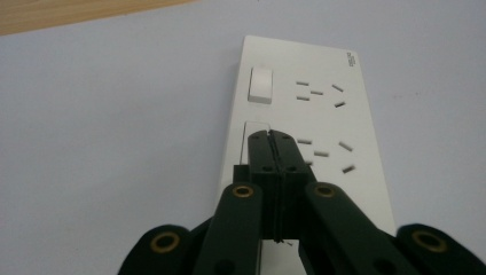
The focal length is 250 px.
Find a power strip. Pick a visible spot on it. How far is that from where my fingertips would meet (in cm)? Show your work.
Where the fingertips would meet: pixel (264, 154), depth: about 11.4 cm
Power strip: pixel (300, 97), depth: about 15.4 cm
Forward = object depth - fingertip depth = 15.4 - 11.4 = 4.0 cm
Right of the fingertips: about 2.6 cm
Down from the fingertips: about -3.2 cm
Distance = sqrt(forward^2 + right^2 + down^2) = sqrt(4.0^2 + 2.6^2 + (-3.2)^2) = 5.7 cm
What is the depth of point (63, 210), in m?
0.130
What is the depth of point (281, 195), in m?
0.078
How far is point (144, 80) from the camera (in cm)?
18.1
